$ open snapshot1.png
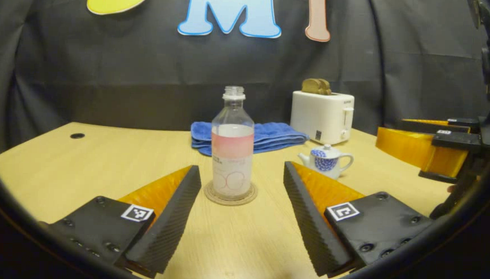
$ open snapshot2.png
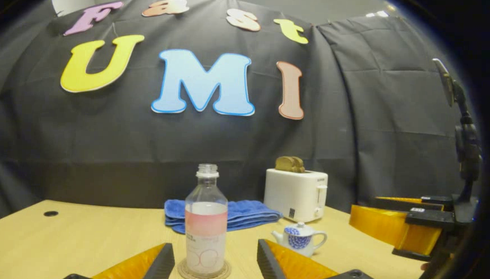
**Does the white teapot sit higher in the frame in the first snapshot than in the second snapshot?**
Yes

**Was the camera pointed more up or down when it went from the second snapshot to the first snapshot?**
Down

